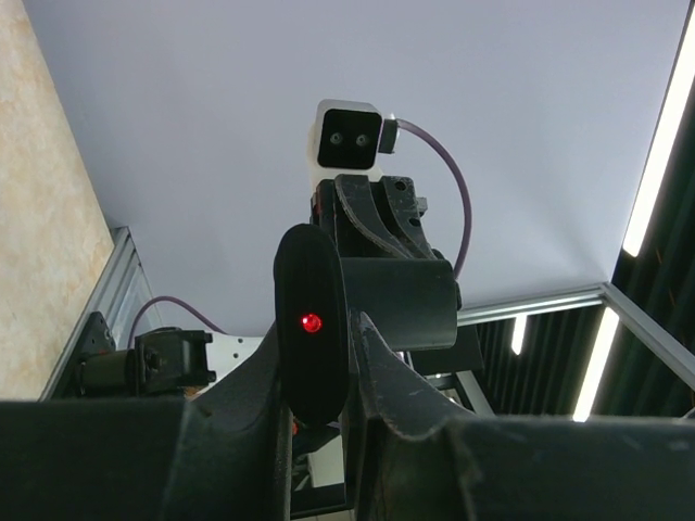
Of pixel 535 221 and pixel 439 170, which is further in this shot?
pixel 535 221

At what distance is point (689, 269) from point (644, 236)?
12.60 inches

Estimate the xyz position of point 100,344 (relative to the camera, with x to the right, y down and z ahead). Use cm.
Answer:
(-32.1, 10.9, 59.1)

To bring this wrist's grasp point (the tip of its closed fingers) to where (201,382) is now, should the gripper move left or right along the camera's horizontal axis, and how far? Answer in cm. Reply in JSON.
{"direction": "left", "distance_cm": 16.1}

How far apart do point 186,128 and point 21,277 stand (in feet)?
1.126

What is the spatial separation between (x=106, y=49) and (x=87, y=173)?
17.4 centimetres

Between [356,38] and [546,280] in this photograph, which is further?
[546,280]

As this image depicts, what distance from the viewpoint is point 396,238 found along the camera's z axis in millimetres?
274

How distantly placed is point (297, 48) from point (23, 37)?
34.3cm

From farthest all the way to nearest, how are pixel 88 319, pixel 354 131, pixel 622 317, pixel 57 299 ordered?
pixel 622 317 → pixel 88 319 → pixel 57 299 → pixel 354 131

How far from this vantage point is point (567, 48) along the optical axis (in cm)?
73.8

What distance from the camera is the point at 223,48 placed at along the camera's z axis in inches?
25.87

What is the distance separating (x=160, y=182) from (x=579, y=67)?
69.6cm

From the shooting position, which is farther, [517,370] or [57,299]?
[517,370]

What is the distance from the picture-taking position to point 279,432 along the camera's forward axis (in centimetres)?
9.4

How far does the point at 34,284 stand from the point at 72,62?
342 millimetres

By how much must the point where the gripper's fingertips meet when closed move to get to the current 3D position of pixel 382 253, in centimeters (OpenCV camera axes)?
(2.6, -2.3, 11.6)

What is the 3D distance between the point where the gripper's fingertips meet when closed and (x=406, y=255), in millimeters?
107

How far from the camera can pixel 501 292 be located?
3.253 feet

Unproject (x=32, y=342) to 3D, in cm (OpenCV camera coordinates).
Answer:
(-32.3, 8.4, 46.1)

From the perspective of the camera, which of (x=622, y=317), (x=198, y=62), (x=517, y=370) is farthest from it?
(x=517, y=370)

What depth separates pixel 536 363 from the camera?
3.868 metres

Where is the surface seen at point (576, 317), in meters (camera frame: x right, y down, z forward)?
(1.573, 0.394, 3.303)

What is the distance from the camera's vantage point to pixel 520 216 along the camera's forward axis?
895 mm

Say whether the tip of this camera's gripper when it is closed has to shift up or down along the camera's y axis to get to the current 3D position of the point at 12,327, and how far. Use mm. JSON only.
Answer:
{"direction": "down", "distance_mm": 45}

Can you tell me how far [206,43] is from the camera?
65.0cm

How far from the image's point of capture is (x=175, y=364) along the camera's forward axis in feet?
1.679
